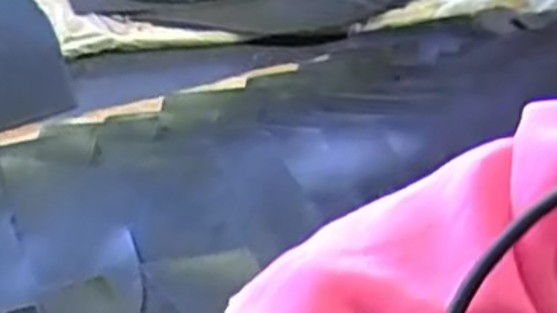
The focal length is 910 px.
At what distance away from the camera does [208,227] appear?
446mm

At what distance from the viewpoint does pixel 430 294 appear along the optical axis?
28.5 centimetres

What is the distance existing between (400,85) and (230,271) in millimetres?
190

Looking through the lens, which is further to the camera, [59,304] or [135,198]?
[135,198]

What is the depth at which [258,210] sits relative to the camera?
1.496 feet

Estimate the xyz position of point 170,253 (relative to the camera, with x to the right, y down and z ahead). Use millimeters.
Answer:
(-50, 45, 426)

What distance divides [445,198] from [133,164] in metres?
0.206

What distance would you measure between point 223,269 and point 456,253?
0.151 m

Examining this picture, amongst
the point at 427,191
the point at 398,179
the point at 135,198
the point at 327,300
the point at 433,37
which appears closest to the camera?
the point at 327,300

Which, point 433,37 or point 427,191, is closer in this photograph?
point 427,191

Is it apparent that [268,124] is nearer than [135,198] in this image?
No

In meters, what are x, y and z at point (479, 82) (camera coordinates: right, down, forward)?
(0.121, -0.045, 0.561)

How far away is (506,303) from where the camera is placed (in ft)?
0.960

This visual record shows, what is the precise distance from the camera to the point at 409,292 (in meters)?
0.286

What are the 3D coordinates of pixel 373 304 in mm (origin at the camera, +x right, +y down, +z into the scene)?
(29, 45, 286)

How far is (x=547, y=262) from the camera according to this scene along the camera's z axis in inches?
11.39

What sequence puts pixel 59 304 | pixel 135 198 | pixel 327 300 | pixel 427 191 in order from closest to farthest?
pixel 327 300 < pixel 427 191 < pixel 59 304 < pixel 135 198

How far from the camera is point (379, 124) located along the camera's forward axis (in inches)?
20.68

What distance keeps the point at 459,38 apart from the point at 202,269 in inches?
10.77

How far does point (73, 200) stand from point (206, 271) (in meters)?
0.078

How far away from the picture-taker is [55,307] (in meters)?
0.392

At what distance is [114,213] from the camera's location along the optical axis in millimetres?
442

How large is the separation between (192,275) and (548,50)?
31.6cm
